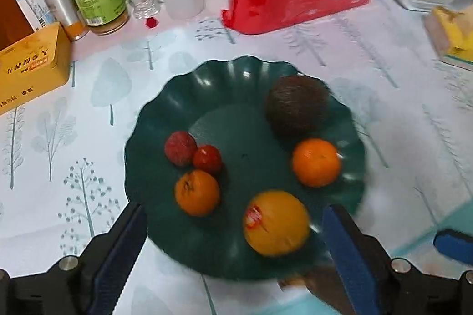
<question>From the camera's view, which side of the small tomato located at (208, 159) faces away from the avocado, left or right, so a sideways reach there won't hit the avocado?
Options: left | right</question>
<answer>left</answer>
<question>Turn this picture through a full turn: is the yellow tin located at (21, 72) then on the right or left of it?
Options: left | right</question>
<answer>left</answer>
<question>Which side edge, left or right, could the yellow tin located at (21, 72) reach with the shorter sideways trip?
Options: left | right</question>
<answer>left</answer>
